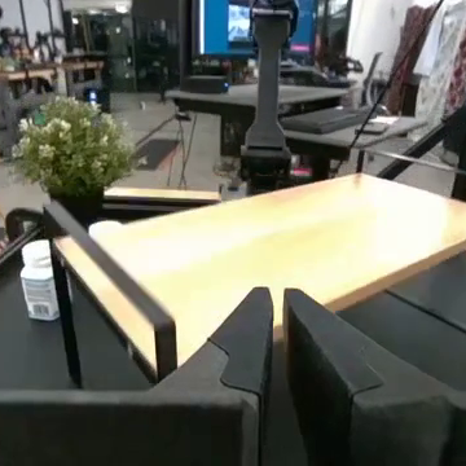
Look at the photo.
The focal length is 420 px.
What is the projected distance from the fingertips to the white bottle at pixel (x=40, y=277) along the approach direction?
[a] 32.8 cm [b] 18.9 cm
a
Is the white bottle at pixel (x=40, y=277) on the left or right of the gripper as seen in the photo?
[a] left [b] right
a
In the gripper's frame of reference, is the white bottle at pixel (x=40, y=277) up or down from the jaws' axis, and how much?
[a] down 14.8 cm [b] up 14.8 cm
a
